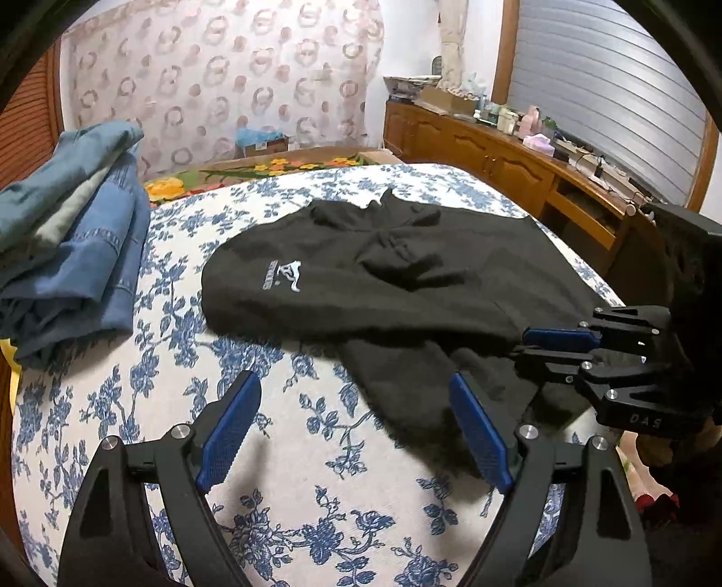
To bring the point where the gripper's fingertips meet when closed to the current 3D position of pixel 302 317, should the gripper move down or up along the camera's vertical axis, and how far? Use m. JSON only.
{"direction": "up", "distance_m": 0.026}

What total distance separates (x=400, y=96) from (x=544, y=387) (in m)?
2.200

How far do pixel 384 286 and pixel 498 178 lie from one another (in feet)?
4.629

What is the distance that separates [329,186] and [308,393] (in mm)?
272

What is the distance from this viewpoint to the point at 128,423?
11.7cm

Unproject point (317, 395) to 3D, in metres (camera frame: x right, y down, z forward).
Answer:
(-0.020, 0.052, 0.151)

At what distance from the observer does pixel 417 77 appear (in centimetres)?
147.8

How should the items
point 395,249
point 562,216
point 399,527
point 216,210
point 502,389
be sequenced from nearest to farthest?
point 399,527
point 502,389
point 395,249
point 216,210
point 562,216

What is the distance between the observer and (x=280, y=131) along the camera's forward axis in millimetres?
1662

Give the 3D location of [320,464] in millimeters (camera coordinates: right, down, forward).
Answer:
(-17, 81, 123)

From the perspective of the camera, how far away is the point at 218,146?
1559 millimetres

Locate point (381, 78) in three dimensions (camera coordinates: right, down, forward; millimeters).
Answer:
(210, -1706, 1603)

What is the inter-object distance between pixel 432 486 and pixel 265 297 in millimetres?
146

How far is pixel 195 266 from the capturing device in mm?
217

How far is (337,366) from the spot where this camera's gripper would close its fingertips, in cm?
3.5

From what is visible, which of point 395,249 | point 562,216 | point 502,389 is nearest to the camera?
point 502,389

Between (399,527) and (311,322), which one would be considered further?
(311,322)

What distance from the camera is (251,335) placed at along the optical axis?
17.4cm

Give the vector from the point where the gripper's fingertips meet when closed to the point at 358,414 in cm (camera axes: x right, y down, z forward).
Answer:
(0.3, 2.6, 1.4)

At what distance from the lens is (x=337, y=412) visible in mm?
145

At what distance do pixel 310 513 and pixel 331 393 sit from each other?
6.9cm

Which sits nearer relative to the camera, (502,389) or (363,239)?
(502,389)

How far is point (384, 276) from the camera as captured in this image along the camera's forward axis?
0.669 ft

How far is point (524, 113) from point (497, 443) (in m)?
1.993

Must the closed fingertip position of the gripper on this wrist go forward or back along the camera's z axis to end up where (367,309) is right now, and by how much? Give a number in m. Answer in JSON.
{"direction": "forward", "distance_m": 0.038}

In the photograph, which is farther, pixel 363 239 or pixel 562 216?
pixel 562 216

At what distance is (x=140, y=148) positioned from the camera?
50.48 inches
